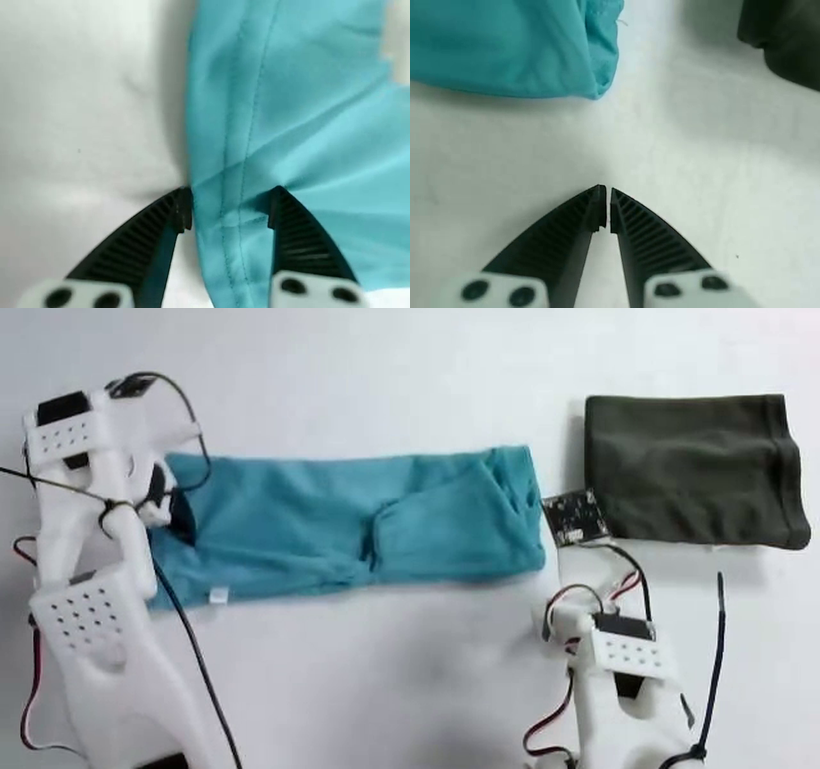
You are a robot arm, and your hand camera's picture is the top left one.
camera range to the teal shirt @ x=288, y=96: 11cm
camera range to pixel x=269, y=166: 12cm
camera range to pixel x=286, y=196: 12cm
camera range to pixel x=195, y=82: 10cm
